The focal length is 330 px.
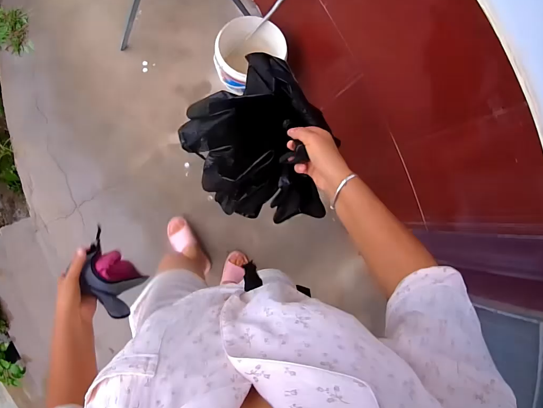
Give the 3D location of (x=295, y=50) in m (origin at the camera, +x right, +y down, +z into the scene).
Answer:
(0.118, -0.666, 1.321)

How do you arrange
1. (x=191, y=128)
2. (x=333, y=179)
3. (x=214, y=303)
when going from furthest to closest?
(x=191, y=128) → (x=333, y=179) → (x=214, y=303)

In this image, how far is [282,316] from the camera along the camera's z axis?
0.996 ft

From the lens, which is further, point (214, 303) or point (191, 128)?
point (191, 128)

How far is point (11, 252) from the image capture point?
1253 millimetres

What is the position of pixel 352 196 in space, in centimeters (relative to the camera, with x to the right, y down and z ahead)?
(11.4, -0.8, 44.8)

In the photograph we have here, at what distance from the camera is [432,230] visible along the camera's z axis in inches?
36.80

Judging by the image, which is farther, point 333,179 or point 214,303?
point 333,179

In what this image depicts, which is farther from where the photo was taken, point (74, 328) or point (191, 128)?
point (191, 128)

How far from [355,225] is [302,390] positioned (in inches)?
11.21

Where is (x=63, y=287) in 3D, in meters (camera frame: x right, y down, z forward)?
(-0.324, 0.145, 0.434)

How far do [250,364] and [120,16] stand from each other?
1.63 meters

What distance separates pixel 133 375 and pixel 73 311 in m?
0.27

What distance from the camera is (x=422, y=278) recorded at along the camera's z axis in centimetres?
37.1

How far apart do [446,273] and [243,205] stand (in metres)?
0.56

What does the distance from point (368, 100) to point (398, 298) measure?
0.81 m

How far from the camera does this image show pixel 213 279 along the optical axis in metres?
1.26

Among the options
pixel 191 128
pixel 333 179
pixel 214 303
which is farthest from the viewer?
pixel 191 128

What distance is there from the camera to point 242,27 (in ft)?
3.84

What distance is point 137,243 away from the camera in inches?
50.30

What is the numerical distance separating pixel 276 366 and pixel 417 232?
0.92m

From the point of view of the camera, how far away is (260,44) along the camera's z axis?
1196 millimetres

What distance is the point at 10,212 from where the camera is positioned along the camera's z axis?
179.3 cm
